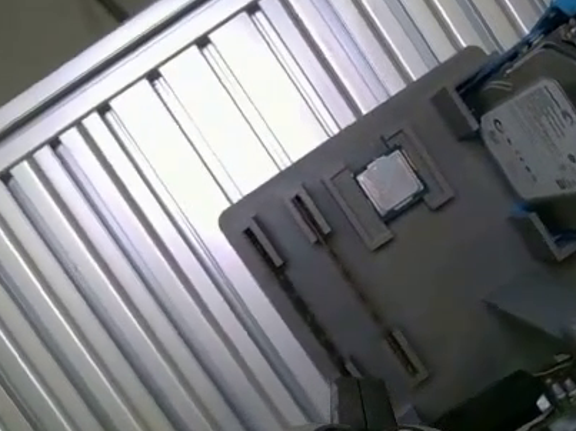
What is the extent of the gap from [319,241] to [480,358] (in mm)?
131

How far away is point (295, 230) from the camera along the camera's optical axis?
1.188 ft

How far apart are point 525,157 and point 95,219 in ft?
0.89

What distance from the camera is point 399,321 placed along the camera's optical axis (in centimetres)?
36.2

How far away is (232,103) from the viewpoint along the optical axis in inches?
14.77

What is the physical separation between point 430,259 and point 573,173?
0.11 meters

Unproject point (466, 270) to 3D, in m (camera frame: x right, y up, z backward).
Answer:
(0.116, -0.036, -0.361)

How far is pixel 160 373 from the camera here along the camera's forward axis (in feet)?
1.24

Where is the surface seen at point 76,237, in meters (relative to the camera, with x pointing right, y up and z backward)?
(-0.140, -0.015, -0.380)

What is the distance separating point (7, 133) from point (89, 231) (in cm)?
8.4

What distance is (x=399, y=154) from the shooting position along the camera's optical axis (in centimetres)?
35.2

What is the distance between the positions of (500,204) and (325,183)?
11.5 cm

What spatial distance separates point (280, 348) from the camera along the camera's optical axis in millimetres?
373

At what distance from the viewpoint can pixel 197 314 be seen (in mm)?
377

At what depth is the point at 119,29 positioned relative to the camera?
376 mm

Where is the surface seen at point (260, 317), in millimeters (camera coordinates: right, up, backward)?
(-18, -68, -374)

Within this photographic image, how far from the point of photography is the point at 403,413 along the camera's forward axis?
36.1cm

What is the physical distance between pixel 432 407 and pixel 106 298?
0.747 feet
